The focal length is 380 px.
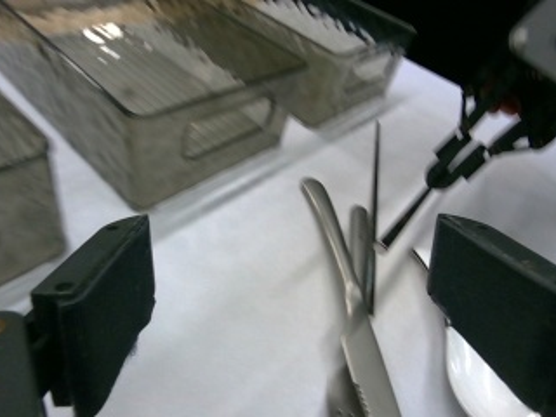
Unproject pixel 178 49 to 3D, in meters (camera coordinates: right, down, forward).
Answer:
(-0.103, -0.163, 0.383)

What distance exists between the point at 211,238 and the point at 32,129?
119 millimetres

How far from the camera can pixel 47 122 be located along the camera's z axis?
0.935 ft

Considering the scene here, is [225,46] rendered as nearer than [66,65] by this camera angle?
No

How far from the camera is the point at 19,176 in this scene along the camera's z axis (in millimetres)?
158

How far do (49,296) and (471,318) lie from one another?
0.085 metres

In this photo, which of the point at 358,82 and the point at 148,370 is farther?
the point at 358,82

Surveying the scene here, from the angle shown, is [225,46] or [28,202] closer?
[28,202]

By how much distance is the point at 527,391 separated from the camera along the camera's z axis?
7.2 centimetres

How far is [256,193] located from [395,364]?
14.8 cm

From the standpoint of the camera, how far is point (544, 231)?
34.1 centimetres

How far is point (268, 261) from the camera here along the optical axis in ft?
0.806

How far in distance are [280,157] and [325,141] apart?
5.7cm

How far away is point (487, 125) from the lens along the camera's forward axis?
18.07 inches

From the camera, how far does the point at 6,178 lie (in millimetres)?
153

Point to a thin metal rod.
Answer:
(409, 216)

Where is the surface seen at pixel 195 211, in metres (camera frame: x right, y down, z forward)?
(-0.058, 0.002, 0.261)

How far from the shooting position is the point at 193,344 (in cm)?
19.6
